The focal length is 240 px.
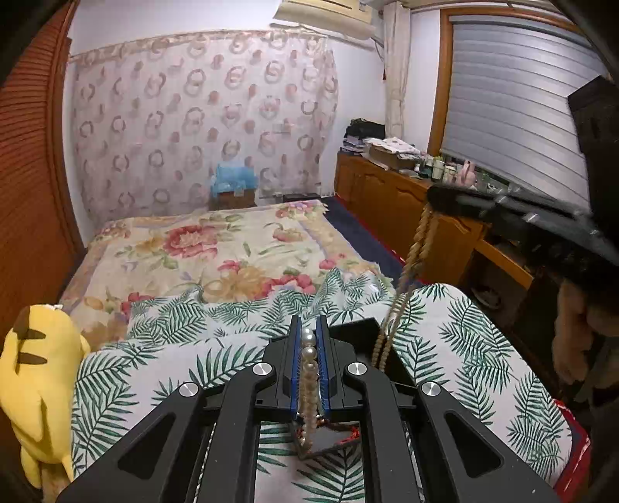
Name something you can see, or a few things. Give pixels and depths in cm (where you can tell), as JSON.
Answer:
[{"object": "floral bed", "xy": [216, 247], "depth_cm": 97.6}, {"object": "yellow plush toy", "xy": [35, 368]}, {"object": "strand", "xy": [416, 252]}, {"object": "wooden cabinet", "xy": [394, 201], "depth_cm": 159.5}, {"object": "dark jewelry box", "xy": [329, 445]}, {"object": "palm-leaf cloth", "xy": [464, 348], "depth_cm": 30.1}]

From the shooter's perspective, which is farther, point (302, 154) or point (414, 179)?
point (302, 154)

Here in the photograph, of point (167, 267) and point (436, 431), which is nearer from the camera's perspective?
point (436, 431)

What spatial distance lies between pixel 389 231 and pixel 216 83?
1777mm

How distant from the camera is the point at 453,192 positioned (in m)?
0.115

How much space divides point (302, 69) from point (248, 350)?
2110 millimetres

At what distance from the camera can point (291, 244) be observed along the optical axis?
104.7 cm

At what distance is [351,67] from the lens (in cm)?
160.7

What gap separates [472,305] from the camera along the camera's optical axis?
0.382m

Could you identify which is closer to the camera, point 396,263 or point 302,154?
point 396,263

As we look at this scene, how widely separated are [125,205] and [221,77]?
1290 millimetres

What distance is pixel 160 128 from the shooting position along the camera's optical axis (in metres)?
1.337

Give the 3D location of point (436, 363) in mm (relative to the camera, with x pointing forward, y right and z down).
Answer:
(281, 179, 142)

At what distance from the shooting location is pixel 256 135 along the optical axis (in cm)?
172.9

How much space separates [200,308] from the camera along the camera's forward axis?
58.0 centimetres

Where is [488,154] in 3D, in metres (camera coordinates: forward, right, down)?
(1.206, 1.275, -0.779)

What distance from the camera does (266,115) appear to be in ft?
5.444

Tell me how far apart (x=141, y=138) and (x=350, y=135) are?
1.807 m
